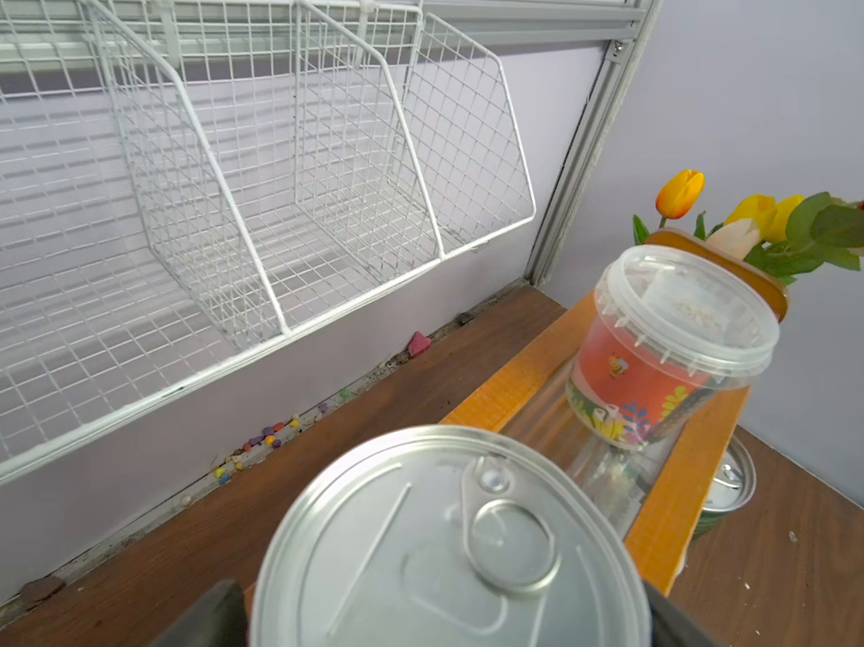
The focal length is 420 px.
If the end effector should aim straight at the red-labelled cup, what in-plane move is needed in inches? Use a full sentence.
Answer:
In its own frame, the gripper should go toward the red-labelled cup by 3.9 in right and 1.0 in up.
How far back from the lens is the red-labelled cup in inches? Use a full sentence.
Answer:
In camera coordinates, the red-labelled cup has a depth of 6.4 in.
